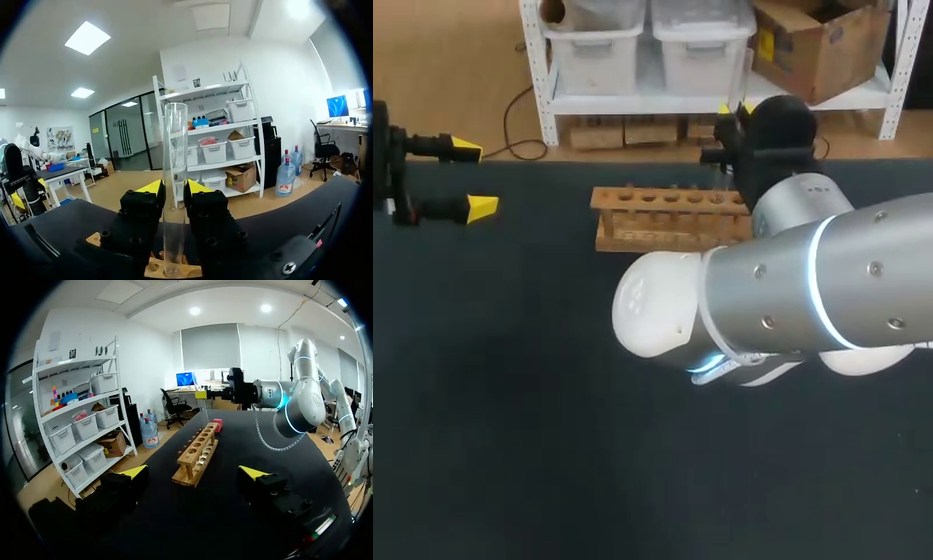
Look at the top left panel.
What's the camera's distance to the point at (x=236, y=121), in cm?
123.1
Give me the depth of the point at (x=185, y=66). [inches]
70.8
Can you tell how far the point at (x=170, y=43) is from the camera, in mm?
1824
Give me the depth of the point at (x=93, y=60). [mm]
1796
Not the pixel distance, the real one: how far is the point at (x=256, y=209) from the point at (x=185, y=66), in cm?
226.9
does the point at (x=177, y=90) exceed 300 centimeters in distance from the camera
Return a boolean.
false
